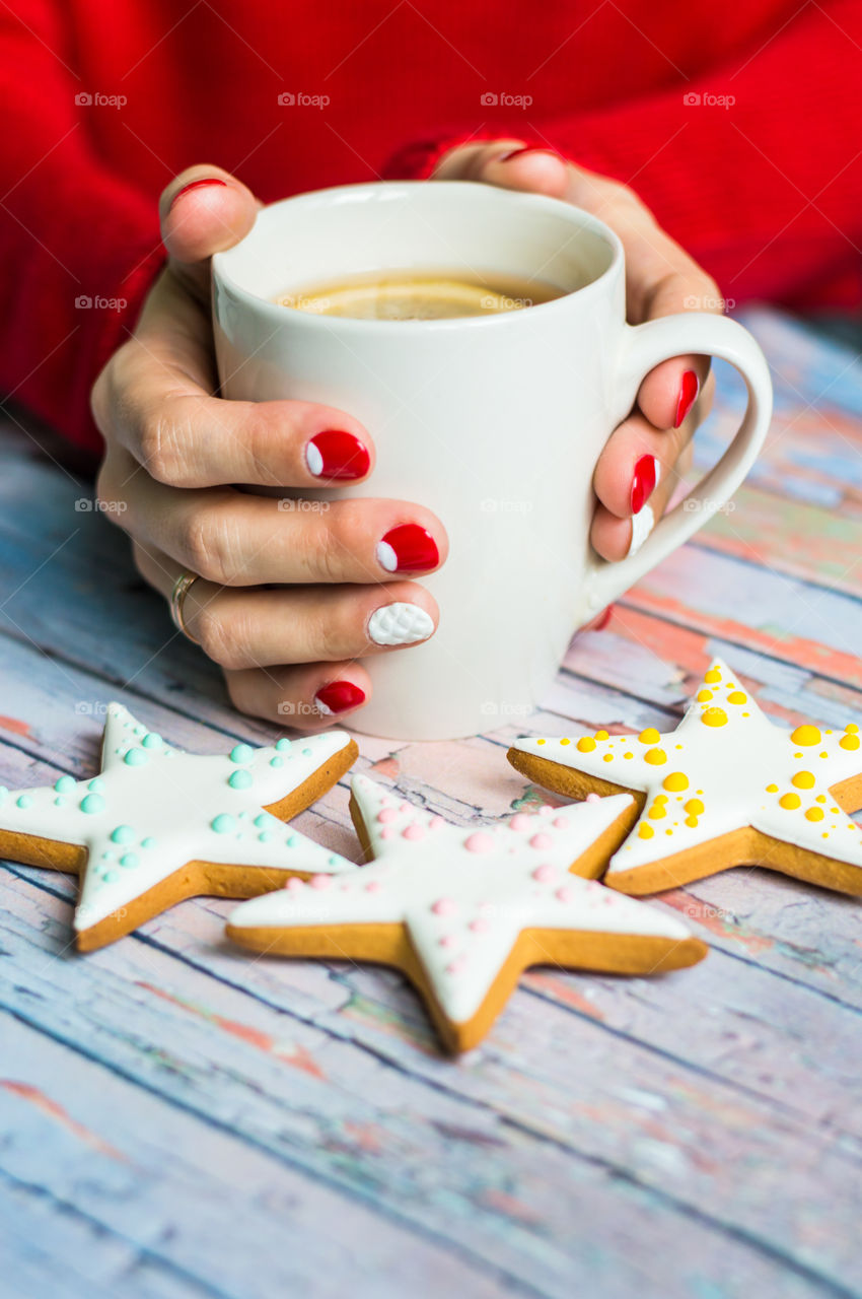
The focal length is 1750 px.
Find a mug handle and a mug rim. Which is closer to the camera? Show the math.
Mug handle: at (730, 463), depth ≈ 37.1 cm
Mug rim: at (422, 325), depth ≈ 32.3 cm
Compare the depths: 32.3 < 37.1
Closer: mug rim
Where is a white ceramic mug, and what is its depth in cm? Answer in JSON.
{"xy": [474, 418], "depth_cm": 33.3}
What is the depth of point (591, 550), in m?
0.37
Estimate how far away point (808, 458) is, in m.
0.48
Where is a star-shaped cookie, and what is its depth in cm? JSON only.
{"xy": [469, 904], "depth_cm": 30.9}
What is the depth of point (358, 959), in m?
0.31
